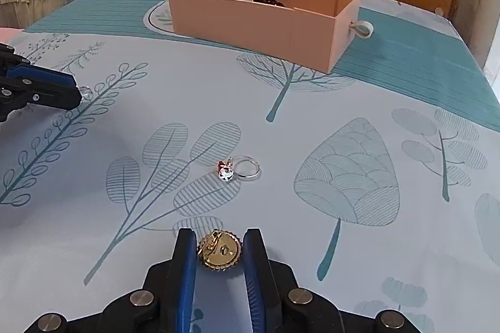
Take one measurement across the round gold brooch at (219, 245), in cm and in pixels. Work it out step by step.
True size ≈ 1.8 cm
Opposite edges: (215, 270), (223, 230)
Size in pixels = √((223 - 215)² + (270 - 230)²) = 41 px
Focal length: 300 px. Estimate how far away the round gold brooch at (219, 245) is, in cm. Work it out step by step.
Depth = focal length × true size / size in pixels = 300 × 1.8 / 41 = 13.2 cm
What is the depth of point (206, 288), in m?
0.119
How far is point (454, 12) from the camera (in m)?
0.628
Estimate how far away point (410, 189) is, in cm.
14.5
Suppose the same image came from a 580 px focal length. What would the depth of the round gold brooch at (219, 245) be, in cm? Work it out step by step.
Depth = focal length × true size / size in pixels = 580 × 1.8 / 41 = 25.5 cm
